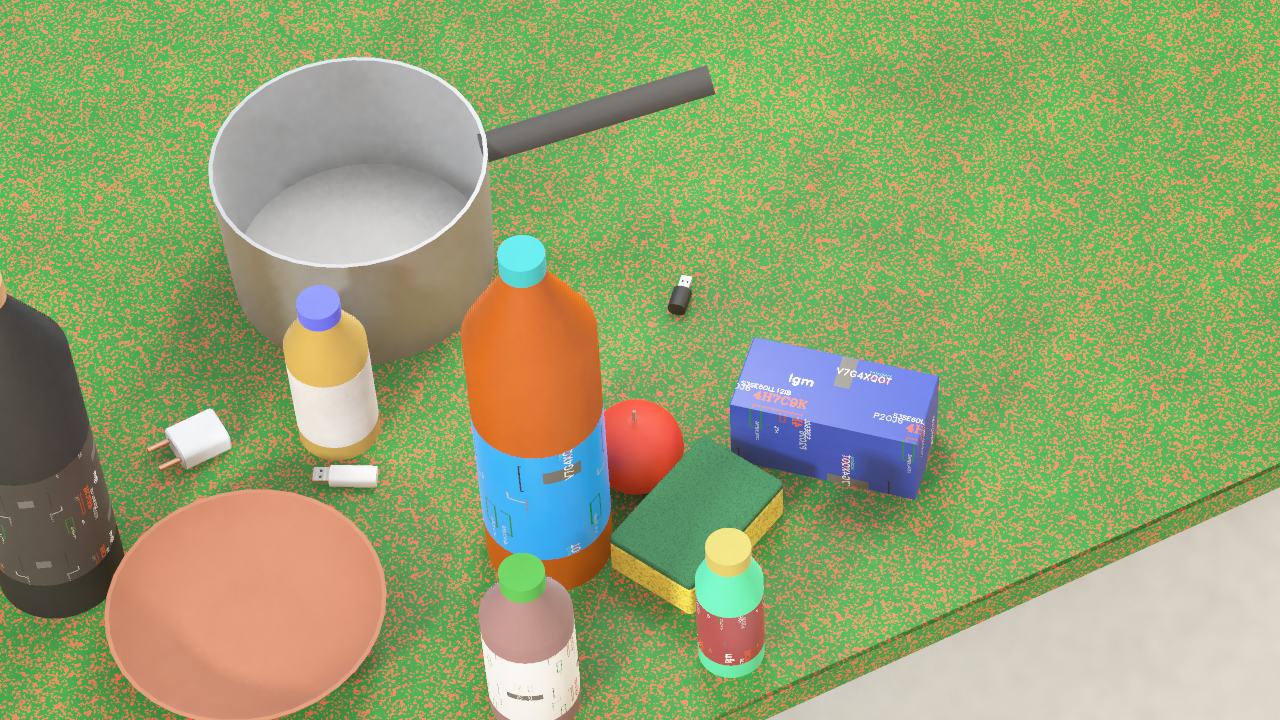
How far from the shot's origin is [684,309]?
100.12 inches

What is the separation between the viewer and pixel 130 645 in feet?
7.75

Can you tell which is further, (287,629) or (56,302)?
(56,302)

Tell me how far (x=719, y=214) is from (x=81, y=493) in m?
0.55

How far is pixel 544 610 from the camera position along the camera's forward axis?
2248 millimetres

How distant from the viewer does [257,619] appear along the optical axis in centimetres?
239.5

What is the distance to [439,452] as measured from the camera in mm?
2482

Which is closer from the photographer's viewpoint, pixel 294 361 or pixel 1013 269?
pixel 294 361

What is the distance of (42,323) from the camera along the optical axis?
7.341ft

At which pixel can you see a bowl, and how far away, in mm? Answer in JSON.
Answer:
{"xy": [245, 606], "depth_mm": 2402}

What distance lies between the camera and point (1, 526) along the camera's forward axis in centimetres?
232.8

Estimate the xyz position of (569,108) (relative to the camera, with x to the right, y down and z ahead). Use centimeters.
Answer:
(-5.0, -18.0, 251.0)

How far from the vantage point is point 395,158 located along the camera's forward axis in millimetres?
2640

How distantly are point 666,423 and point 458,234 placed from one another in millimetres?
205

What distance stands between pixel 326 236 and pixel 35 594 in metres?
0.38

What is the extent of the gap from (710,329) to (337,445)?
0.29m

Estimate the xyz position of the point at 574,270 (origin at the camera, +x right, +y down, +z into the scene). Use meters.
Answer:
(-0.048, -0.066, 2.581)

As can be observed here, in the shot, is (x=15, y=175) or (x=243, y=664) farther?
(x=15, y=175)

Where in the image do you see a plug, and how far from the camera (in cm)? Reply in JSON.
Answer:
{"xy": [680, 296], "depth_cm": 254.5}
